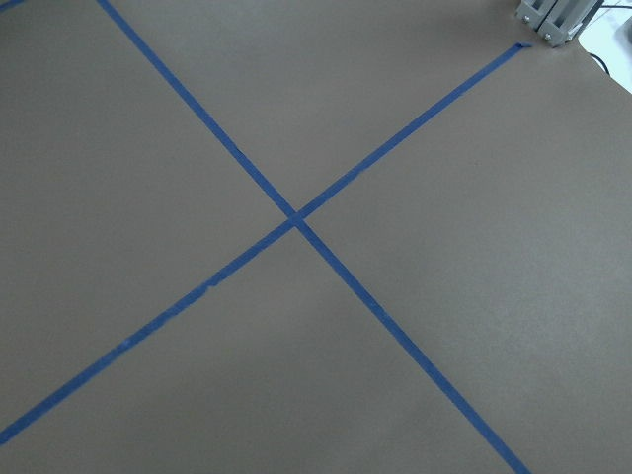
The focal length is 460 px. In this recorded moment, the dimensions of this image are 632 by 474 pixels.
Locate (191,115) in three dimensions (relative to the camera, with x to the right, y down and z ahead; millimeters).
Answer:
(-130, -124, 472)

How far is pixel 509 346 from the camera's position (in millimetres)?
411

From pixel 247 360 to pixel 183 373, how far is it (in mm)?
54

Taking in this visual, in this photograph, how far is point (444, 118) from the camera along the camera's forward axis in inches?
19.35

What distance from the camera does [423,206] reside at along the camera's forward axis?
1.487 ft

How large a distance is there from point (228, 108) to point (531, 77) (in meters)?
0.342

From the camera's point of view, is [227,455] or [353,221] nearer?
[227,455]

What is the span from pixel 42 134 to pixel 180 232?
0.576 ft

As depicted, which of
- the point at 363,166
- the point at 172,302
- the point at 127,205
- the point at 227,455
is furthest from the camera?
the point at 363,166

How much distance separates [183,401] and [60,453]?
3.89 inches

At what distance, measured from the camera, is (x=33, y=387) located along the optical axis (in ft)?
1.218

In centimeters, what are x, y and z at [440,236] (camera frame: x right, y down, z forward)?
(12.0, 0.1, 44.3)

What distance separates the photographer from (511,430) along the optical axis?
0.386 m

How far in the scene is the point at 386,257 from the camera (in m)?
0.432

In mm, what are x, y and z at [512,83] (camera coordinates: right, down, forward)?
(219, -171, 514)

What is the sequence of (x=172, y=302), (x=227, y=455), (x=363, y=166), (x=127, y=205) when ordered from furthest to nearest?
(x=363, y=166)
(x=127, y=205)
(x=172, y=302)
(x=227, y=455)

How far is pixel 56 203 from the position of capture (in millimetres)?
428

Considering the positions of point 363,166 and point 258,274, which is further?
point 363,166

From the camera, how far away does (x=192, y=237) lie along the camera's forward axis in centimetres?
42.6

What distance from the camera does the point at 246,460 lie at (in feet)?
1.195

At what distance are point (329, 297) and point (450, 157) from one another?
0.197 meters

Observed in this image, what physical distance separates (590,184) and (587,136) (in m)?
0.058
